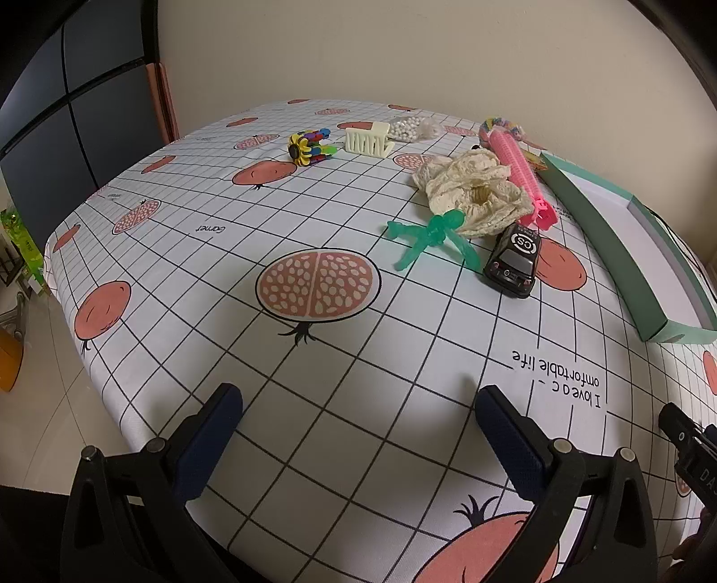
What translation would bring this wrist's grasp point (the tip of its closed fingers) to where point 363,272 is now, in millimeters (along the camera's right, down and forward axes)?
(4, -56, 31)

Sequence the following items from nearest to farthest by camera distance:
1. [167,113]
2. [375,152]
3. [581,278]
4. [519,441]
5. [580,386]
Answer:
[519,441] < [580,386] < [581,278] < [375,152] < [167,113]

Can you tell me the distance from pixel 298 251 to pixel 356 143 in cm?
18.4

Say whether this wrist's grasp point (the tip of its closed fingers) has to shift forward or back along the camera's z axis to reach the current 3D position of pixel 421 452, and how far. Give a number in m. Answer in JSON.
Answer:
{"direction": "back", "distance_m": 0.031}

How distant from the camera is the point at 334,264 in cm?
16.6

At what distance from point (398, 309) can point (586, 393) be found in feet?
0.400

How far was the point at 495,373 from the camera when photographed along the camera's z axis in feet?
0.395

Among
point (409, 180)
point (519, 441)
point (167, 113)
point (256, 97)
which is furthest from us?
point (167, 113)

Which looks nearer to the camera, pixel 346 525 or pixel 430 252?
pixel 346 525

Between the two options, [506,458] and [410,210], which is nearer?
[506,458]

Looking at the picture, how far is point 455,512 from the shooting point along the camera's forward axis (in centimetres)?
8.2

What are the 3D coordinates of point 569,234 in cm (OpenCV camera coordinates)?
(20.6, -7.2, 20.1)

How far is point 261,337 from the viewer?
0.133 m

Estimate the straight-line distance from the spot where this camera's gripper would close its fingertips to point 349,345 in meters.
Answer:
0.017

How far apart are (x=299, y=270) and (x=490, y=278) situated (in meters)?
0.115

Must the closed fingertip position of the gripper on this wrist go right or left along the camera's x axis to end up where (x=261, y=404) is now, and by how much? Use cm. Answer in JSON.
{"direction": "left", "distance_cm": 4.2}

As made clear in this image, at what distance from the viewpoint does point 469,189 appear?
0.608 feet

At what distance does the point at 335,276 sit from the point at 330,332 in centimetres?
3.9

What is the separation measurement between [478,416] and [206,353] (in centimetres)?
13.4

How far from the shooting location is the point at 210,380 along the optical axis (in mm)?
117

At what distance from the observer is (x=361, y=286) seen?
155 millimetres

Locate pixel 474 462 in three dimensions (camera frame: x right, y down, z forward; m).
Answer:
(0.049, 0.064, 0.095)

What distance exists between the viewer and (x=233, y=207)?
21.5 centimetres

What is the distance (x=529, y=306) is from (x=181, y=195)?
1.118 feet

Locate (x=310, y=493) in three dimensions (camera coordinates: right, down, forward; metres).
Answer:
(-0.018, 0.072, 0.089)

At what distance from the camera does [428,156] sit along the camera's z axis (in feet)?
0.948

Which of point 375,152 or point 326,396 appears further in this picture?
point 375,152
